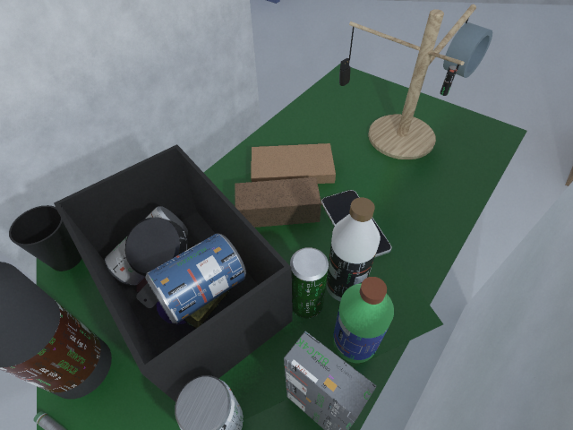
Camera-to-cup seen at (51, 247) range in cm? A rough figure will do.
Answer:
about 59 cm
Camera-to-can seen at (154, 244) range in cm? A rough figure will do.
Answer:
about 52 cm
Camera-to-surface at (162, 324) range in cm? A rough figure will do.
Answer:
about 58 cm
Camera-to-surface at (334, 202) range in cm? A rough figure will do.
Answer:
about 73 cm
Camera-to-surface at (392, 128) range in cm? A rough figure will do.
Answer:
about 86 cm
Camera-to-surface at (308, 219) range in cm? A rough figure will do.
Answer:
about 70 cm
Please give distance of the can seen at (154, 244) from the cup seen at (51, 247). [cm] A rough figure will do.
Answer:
about 21 cm
